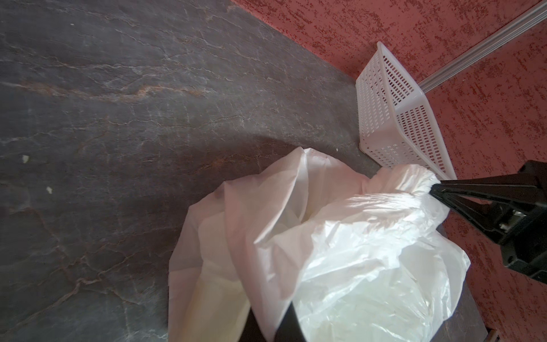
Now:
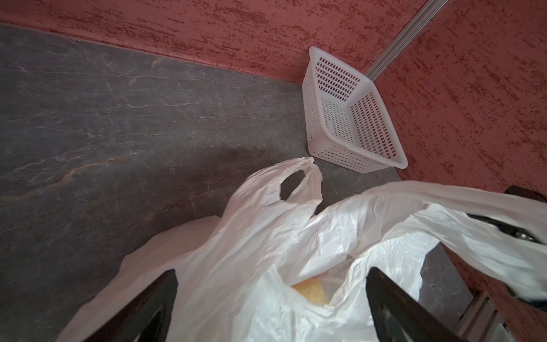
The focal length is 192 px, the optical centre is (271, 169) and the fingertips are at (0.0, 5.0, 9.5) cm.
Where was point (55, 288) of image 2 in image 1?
[123, 209]
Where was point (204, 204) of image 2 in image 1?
[268, 167]
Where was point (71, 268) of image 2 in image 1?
[140, 192]
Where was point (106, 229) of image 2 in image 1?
[176, 161]
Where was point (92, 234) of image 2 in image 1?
[163, 162]
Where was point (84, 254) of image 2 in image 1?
[154, 181]
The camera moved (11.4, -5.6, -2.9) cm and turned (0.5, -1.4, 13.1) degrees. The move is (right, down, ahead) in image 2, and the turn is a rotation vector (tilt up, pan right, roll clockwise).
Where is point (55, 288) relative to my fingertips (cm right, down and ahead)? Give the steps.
In image 1: (123, 209)
Lens distortion: small
Corrected for the turn = (123, 209) rotated by (-0.5, 1.4, -13.1) degrees = (143, 242)
Parallax in x = 143 − 55 = 88 px
Pixels from centre = 143 − 271 = -128 px
Depth = (focal length × move right − pixels from centre × move ahead) / parallax = (192 × 11.4 − (-128) × (-2.9)) / 88 = (2188.8 − 371.2) / 88 = 1817.6 / 88 = 20.7 cm
Right of the camera ≈ -23.4 cm
Down from the camera ≈ 12.1 cm
From the fingertips = (right, down, depth) − fingertips = (-23.4, 12.1, 20.7) − (0.0, 5.0, 9.5) = (-23.4, 7.1, 11.2) cm
Between the fingers? no
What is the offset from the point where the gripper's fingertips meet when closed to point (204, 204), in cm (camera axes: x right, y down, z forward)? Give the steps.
In image 1: (268, 167)
Lens distortion: small
Corrected for the turn = (268, 167) rotated by (-0.5, 1.4, -13.1) degrees = (272, 169)
Parallax in x = 272 − 204 = 68 px
Pixels from centre = 272 − 271 = 1 px
Depth = (focal length × move right − pixels from centre × move ahead) / parallax = (192 × 11.4 − 1 × (-2.9)) / 68 = (2188.8 − (-2.9)) / 68 = 2191.7 / 68 = 32.2 cm
Right of the camera ≈ -11.1 cm
Down from the camera ≈ 5.5 cm
From the fingertips = (right, down, depth) − fingertips = (-11.1, 5.5, 32.2) − (0.0, 5.0, 9.5) = (-11.1, 0.5, 22.7) cm
Between the fingers? no
